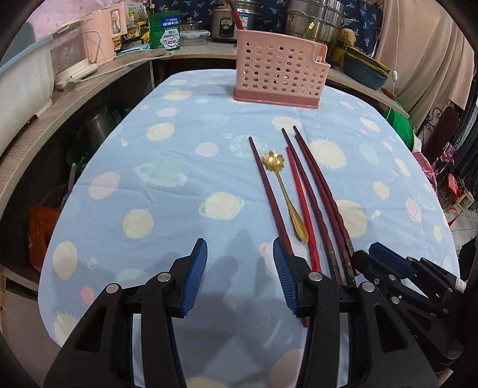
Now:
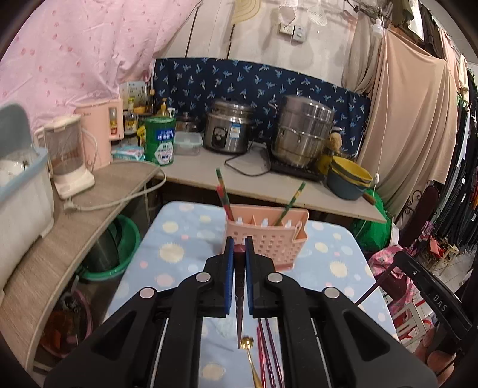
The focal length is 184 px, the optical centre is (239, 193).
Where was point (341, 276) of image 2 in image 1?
[374, 130]
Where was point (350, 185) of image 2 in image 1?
[369, 69]
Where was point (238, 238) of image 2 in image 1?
[253, 51]
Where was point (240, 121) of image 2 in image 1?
[248, 12]
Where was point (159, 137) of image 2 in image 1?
[164, 24]
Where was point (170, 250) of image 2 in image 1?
[176, 94]
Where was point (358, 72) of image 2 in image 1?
out of view
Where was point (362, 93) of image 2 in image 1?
[373, 4]
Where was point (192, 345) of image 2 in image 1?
on the gripper
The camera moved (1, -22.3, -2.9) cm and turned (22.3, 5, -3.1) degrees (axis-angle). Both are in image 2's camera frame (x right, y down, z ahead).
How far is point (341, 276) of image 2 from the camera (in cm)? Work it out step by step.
In image 1: (374, 130)
Lens distortion: too large to triangulate
Depth ≈ 41.5 cm
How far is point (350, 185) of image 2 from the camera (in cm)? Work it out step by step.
In image 1: (369, 69)
Lens distortion: too large to triangulate
Depth ≈ 71.5 cm
